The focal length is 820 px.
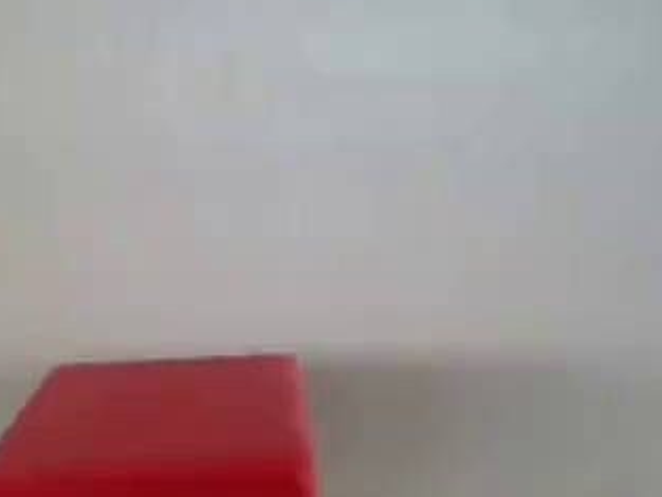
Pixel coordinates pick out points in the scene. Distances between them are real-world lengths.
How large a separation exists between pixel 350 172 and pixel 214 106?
0.041 meters

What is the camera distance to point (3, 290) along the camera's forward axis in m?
0.225

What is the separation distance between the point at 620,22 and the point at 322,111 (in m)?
0.080

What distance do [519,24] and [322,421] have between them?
119mm

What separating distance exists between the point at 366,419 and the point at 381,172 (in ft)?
0.224

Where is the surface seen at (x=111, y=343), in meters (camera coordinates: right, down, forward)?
(-0.062, 0.027, 0.226)

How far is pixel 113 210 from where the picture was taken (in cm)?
22.5

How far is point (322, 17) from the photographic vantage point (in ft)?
0.740

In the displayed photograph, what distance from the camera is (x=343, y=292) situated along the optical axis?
0.746 feet

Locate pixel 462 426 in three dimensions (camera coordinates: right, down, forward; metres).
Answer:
(0.036, 0.049, 0.229)

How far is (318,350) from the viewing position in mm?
227

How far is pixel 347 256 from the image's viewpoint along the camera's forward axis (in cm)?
22.7

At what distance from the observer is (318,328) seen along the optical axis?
0.746 feet

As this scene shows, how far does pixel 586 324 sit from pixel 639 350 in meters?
0.016

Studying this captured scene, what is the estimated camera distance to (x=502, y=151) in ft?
0.747

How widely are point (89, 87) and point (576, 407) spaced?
160 mm

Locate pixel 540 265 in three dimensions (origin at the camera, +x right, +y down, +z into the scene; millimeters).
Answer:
(56, 5, 229)

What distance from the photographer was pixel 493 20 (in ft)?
0.744
